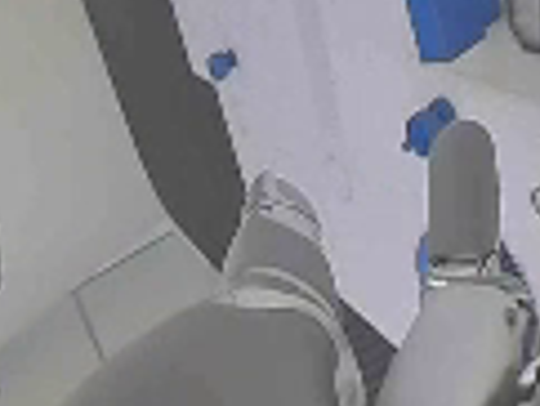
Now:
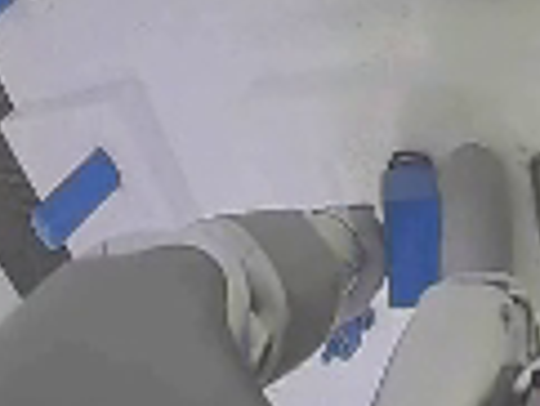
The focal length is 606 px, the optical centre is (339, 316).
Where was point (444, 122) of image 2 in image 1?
out of view
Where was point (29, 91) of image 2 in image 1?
out of view
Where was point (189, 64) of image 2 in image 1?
out of view
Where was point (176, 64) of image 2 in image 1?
out of view
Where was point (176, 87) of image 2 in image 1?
out of view
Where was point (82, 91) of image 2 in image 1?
out of view
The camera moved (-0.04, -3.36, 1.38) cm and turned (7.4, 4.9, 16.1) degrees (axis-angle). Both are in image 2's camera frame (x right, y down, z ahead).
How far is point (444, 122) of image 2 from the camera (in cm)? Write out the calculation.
Match in image 1: out of view, so can't triangulate
Depth ≈ 12.7 cm
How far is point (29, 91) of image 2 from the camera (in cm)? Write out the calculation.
Match in image 1: out of view, so can't triangulate
Depth ≈ 27.1 cm
